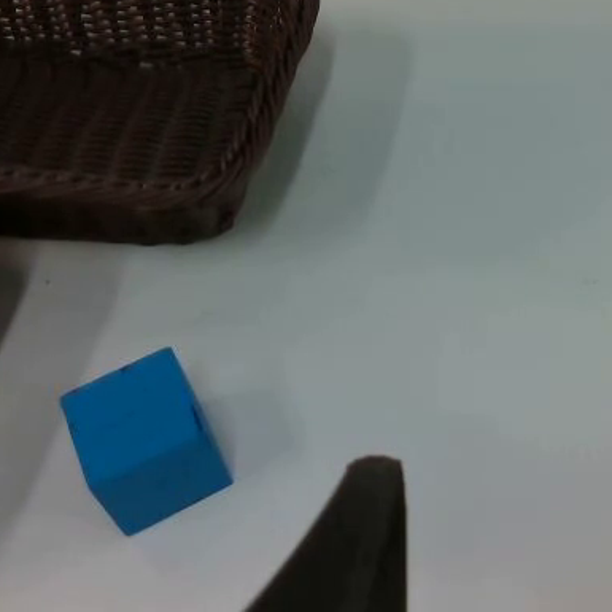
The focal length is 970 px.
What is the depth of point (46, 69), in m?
0.61
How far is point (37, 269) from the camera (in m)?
0.52
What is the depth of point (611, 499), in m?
0.41
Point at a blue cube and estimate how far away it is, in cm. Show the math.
Position in the image: (143, 439)
Endpoints: (109, 372), (175, 512)
Apparent size = √((175 − 109)² + (512 − 372)²) = 155 px
Real size ≈ 6.6 cm
Depth = focal length × real size / apparent size = 970 × 6.6 / 155 = 41.3 cm
